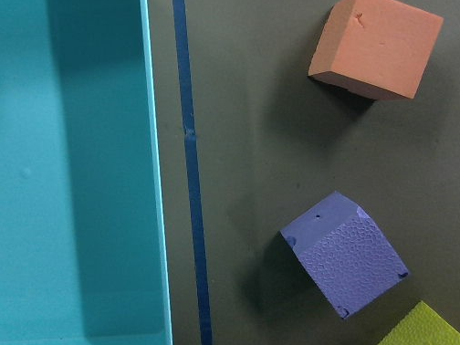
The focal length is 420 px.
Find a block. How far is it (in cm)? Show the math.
Pixel: (376, 45)
Opposite edges: (324, 28), (425, 65)
Span in pixels = √((425 − 324)² + (65 − 28)²) = 108 px
Physical span ≈ 7.9 cm
Depth = focal length × physical span ÷ span in pixels = 420 × 7.9 ÷ 108 = 30.7 cm
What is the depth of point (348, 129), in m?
0.359
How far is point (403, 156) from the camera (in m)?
0.360
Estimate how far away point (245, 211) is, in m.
0.366
